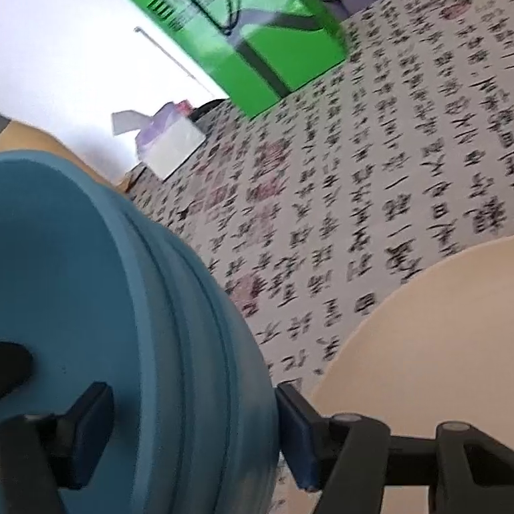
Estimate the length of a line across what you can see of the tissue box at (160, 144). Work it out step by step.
True size ≈ 10.5 cm
Opposite edges: (142, 163), (188, 117)
Apparent size = √((188 - 142)² + (163 - 117)²) = 65 px
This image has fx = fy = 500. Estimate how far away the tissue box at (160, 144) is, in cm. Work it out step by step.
Depth = focal length × true size / apparent size = 500 × 10.5 / 65 = 80.8 cm
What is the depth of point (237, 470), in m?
0.096
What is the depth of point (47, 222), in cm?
16.2
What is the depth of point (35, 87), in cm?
332.4
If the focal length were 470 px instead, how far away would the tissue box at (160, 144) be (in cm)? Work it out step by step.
Depth = focal length × true size / apparent size = 470 × 10.5 / 65 = 75.9 cm
